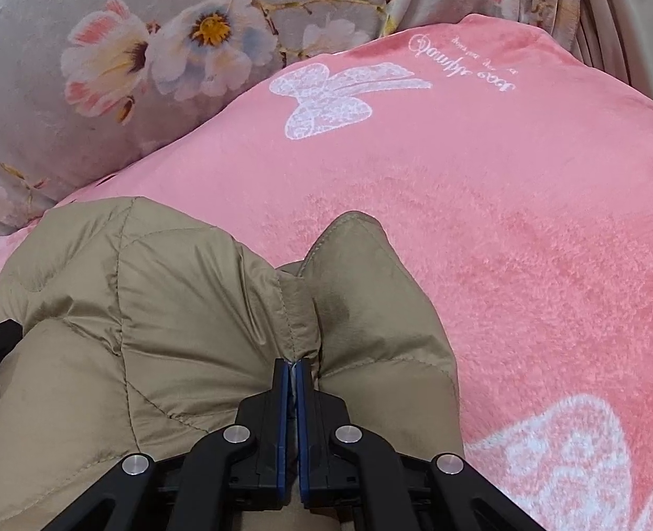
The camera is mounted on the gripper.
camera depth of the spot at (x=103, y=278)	11.9 cm.
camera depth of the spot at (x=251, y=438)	6.9 cm.
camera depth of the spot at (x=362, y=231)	13.6 cm.
